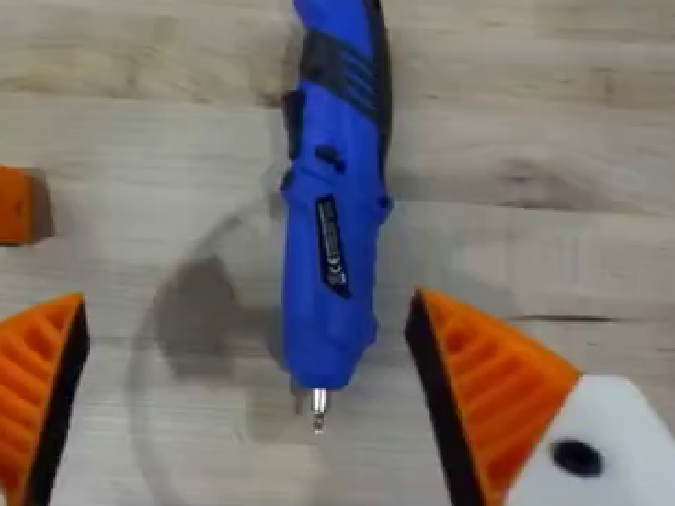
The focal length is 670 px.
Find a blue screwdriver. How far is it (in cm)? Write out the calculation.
Position in the image: (331, 197)
Edge pixels: (282, 191), (387, 191)
Size in pixels = 387 − 282 = 105 px
Actual size ≈ 5.2 cm
Depth = focal length × actual size ÷ size in pixels = 670 × 5.2 ÷ 105 = 33.2 cm
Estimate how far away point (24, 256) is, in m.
0.372
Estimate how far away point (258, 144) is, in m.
0.366
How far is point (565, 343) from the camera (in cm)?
36.6
